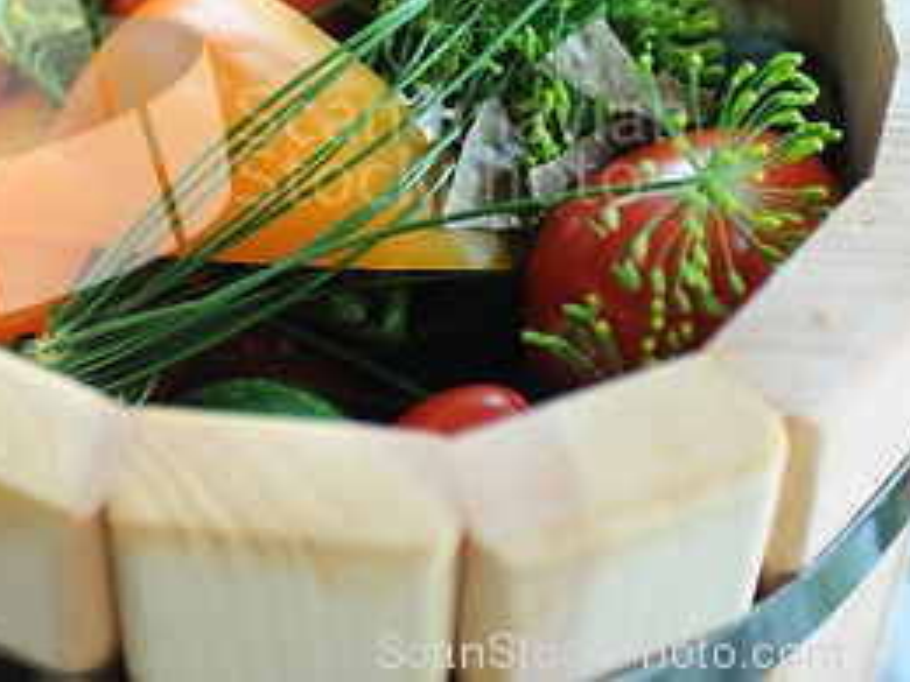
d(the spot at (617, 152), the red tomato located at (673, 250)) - 4 cm
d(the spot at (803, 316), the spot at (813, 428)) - 2 cm
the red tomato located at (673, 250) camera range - 65 cm
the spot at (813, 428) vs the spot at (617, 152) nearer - The spot at (813, 428)
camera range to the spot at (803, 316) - 59 cm
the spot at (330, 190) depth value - 66 cm
